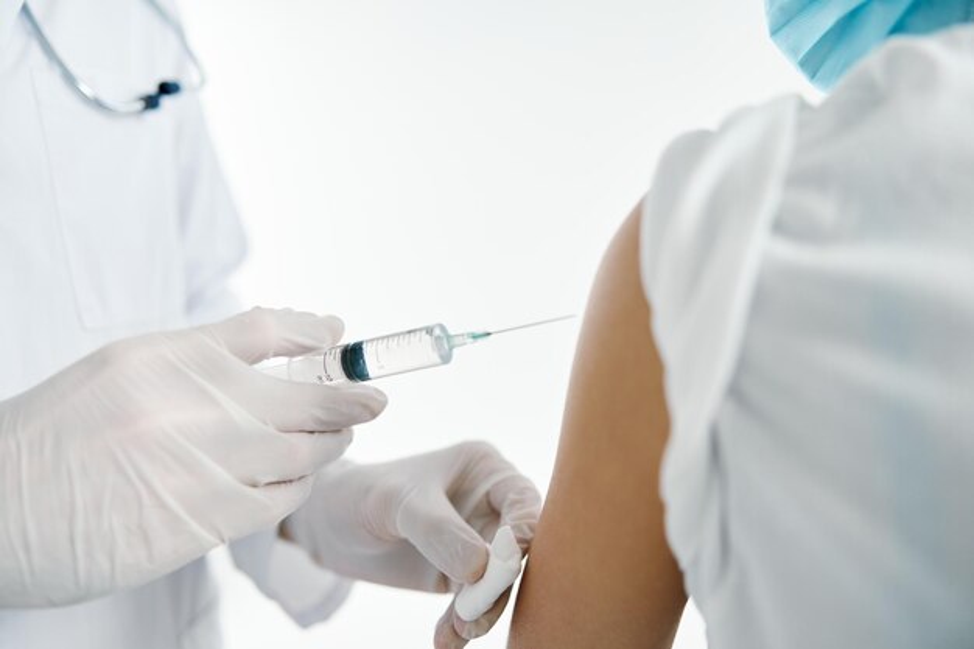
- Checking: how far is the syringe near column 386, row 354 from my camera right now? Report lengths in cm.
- Somewhere near 54.2 cm.
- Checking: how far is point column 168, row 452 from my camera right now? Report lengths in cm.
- Somewhere near 49.2 cm.
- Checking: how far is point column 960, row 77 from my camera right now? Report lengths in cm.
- Somewhere near 35.5 cm.
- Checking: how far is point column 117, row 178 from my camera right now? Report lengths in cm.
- Somewhere near 59.0 cm.
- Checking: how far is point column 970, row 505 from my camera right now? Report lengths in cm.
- Somewhere near 35.0 cm.
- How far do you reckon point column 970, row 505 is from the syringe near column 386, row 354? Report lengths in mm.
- Roughly 256 mm.
